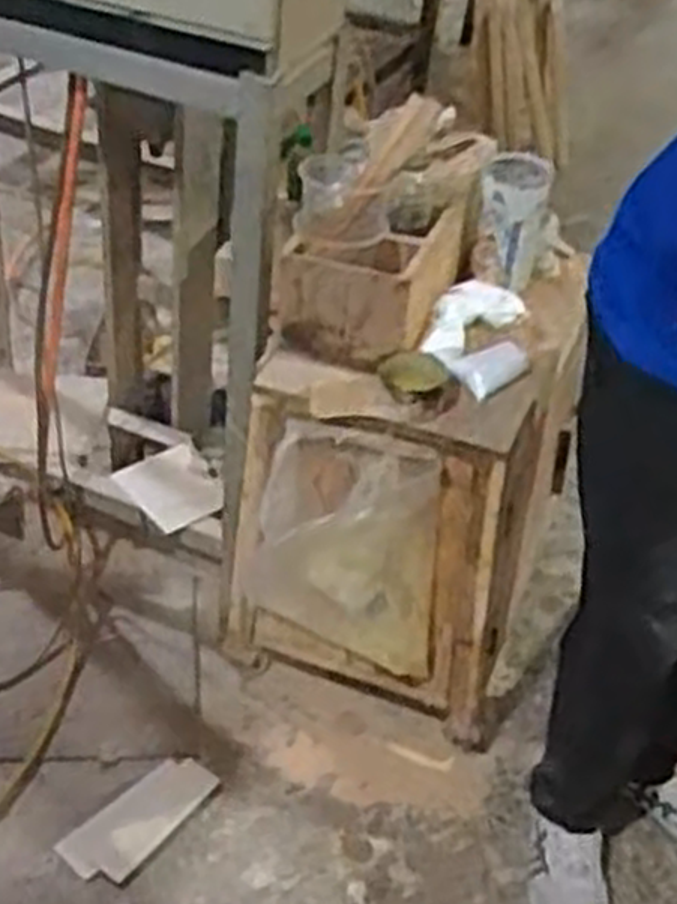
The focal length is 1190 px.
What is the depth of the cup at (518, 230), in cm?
163.1
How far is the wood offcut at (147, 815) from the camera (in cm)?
170.2
